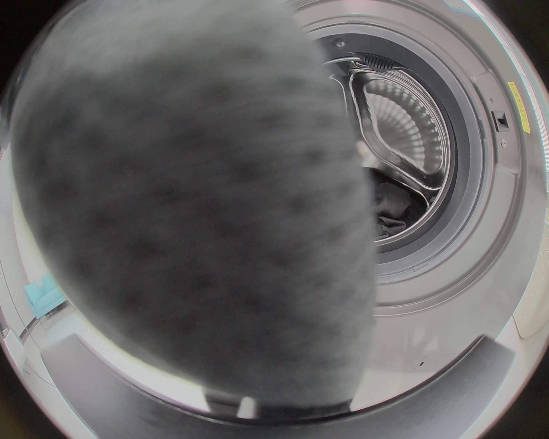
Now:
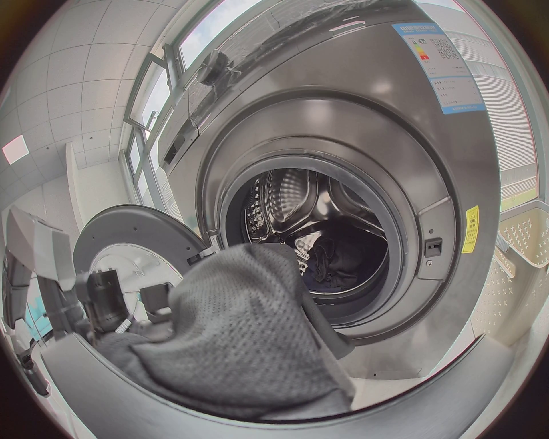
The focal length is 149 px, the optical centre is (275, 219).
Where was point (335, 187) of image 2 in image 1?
[369, 131]
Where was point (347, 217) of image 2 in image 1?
[383, 166]
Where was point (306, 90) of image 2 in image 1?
out of view
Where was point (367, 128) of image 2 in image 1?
out of view
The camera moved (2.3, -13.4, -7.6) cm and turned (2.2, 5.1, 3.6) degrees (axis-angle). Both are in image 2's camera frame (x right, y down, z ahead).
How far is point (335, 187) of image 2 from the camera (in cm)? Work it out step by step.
In image 1: (369, 131)
Lens distortion: too large to triangulate
Estimated depth ~ 41.8 cm
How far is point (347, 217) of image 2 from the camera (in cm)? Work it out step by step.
In image 1: (383, 166)
Lens distortion: too large to triangulate
Estimated depth ~ 43.2 cm
